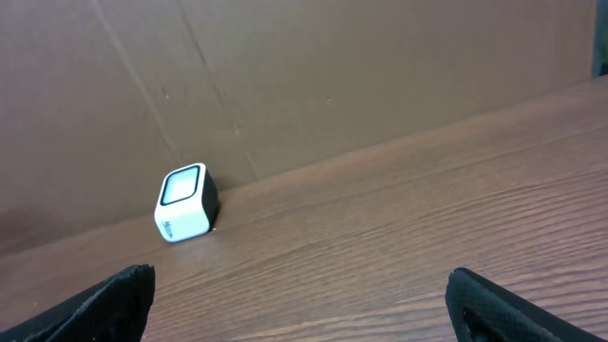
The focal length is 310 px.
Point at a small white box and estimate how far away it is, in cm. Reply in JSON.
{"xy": [186, 210], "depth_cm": 50.6}
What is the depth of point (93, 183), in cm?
67.9
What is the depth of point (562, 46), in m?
0.53
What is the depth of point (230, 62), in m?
0.56
